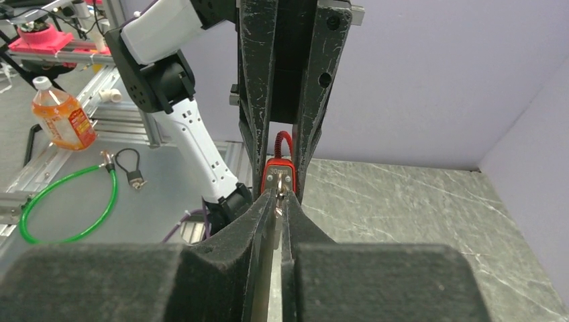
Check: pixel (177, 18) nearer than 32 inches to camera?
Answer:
yes
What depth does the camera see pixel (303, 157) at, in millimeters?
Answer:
182 millimeters
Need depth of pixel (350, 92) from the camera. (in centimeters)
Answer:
74.9 centimeters
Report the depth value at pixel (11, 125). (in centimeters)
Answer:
194.7 centimeters
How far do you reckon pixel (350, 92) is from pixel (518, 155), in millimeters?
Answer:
498 millimeters
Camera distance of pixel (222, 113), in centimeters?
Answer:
81.1 centimeters
